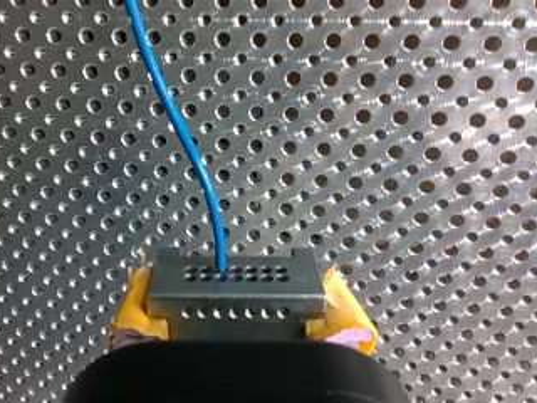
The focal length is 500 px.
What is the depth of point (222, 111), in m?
0.302
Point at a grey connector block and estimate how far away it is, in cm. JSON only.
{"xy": [254, 303], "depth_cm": 12.6}
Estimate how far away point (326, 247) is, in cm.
32.3
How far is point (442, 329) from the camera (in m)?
0.333
